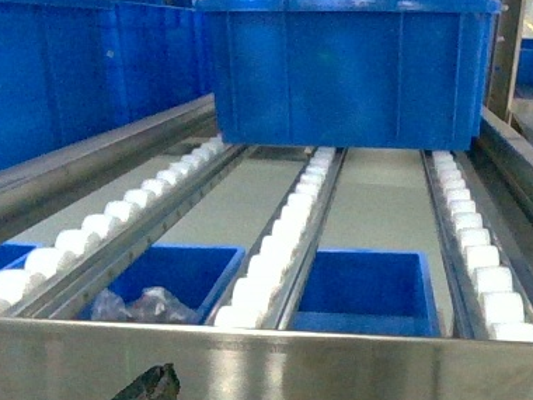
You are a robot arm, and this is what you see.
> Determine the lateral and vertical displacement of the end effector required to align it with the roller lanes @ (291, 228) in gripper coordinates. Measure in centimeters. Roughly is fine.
The in-plane displacement from the gripper axis to the roller lanes @ (291, 228) amounts to 6 centimetres left and 14 centimetres down.
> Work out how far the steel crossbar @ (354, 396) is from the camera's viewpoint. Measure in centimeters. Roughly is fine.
The camera is 24 centimetres from the steel crossbar @ (354, 396).
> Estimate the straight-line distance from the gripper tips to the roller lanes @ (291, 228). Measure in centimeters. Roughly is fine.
36 centimetres.
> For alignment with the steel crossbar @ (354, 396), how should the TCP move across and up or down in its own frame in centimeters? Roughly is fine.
Shift it 1 centimetre left and 10 centimetres down.
